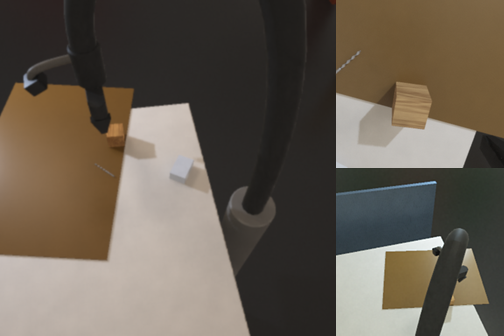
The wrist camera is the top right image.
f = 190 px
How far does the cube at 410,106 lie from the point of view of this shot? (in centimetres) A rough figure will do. 19 cm
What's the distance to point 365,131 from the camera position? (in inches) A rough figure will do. 10 in
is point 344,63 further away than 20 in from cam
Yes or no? no
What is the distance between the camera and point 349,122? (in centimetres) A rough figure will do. 23 cm
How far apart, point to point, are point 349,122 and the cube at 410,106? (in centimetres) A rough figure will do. 10 cm
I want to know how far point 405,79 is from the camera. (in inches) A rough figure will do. 8 in
